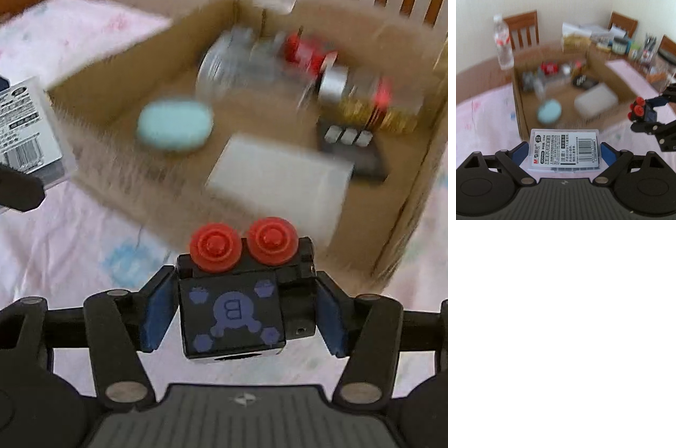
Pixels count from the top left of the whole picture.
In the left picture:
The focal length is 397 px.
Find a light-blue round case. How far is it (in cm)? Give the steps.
Location: (176, 124)
Opposite edges: (137, 124), (212, 124)
Size in pixels = 212 - 137 = 75 px
Real size ≈ 5.8 cm
Distance = focal length × real size / size in pixels = 397 × 5.8 / 75 = 30.7 cm
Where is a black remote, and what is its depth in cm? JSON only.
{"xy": [351, 146], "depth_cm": 30.7}
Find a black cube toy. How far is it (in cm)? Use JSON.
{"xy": [235, 313], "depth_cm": 11.9}
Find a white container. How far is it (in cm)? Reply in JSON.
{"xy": [279, 175], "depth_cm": 23.9}
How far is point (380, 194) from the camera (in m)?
0.29
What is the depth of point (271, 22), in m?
0.38
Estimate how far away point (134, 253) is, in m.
0.26
